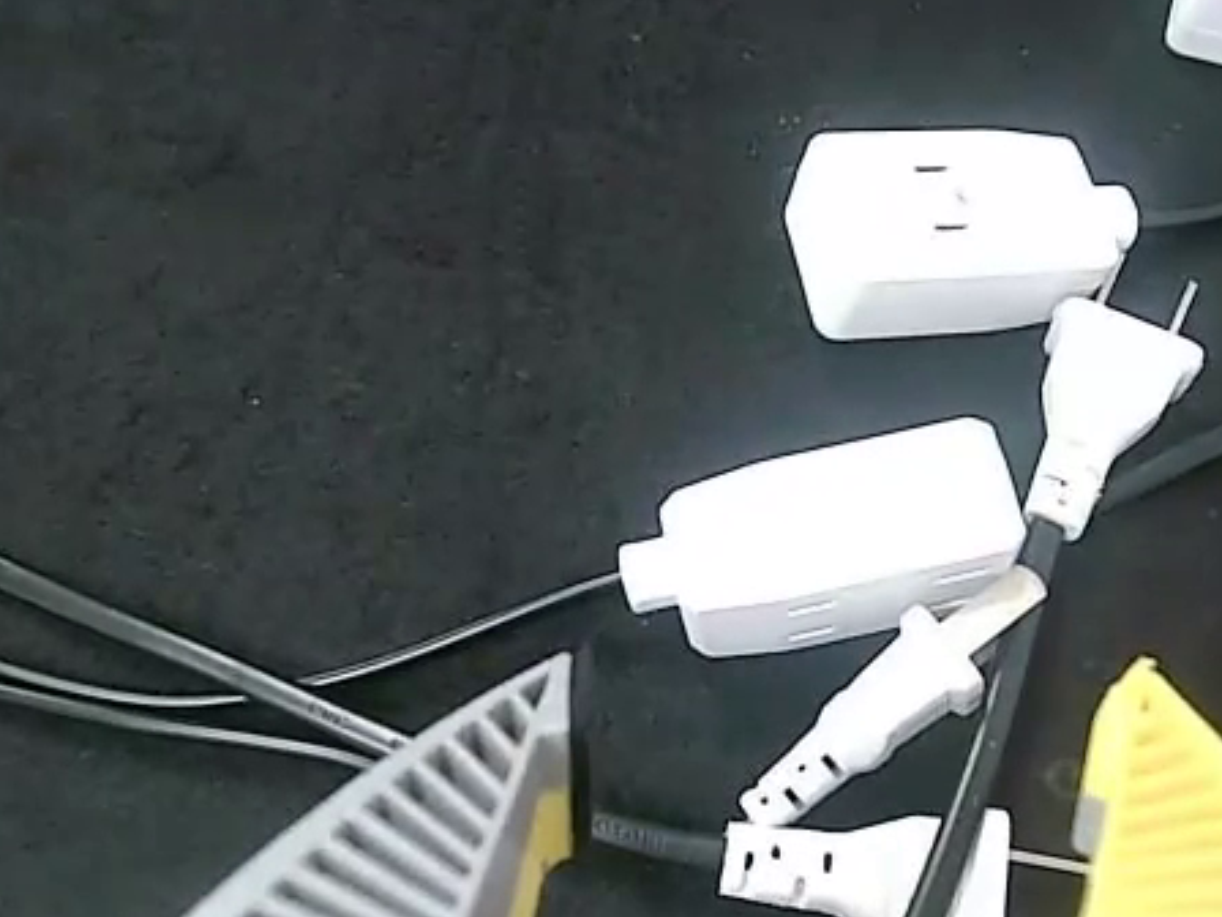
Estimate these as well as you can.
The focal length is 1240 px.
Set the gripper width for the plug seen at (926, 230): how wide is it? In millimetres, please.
32 millimetres

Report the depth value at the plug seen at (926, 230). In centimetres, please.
19.4 centimetres

